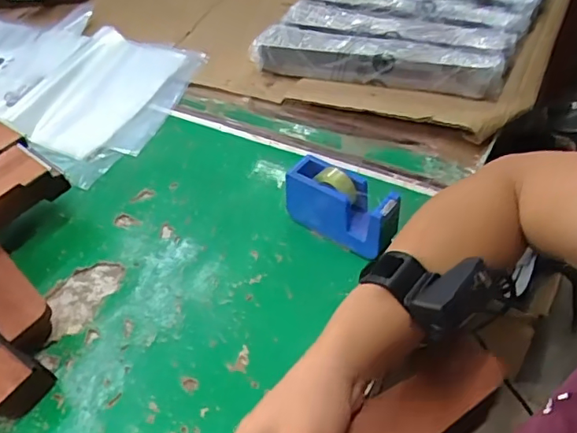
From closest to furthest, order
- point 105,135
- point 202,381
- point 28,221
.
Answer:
point 202,381, point 28,221, point 105,135

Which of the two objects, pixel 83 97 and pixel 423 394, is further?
pixel 83 97

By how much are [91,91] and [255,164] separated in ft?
1.13

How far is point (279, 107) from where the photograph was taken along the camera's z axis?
828 millimetres

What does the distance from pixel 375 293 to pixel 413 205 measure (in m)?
0.33

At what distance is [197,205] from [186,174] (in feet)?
0.23

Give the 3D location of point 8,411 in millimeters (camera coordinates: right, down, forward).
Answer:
(-270, 188, 518)

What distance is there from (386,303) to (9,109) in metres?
0.77

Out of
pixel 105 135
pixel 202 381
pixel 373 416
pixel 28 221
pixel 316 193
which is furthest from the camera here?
pixel 105 135

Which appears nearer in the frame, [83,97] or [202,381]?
[202,381]

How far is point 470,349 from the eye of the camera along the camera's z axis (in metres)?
0.41

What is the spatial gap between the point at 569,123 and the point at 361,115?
0.92m

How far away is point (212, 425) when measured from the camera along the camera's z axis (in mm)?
510

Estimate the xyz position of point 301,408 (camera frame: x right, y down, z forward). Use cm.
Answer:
(0.8, 12.3, 34.4)

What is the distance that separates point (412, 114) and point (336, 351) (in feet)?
1.52

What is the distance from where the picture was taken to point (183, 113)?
2.786ft

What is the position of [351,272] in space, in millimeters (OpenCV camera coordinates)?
(73, 64, 622)

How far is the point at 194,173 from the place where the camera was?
2.501ft

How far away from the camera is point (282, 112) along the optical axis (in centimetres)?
82.5

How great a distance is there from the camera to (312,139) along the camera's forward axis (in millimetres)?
777

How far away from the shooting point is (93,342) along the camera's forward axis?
1.912 feet

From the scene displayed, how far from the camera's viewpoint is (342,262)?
0.63m

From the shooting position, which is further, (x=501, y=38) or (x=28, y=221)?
(x=501, y=38)
